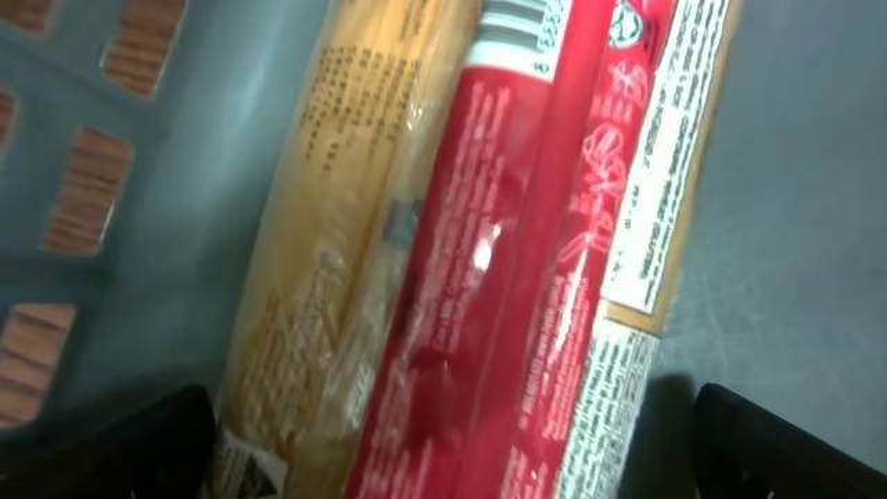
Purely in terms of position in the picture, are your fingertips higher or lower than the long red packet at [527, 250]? lower
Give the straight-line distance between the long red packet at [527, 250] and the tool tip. 1.8 in
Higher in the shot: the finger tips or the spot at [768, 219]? the spot at [768, 219]
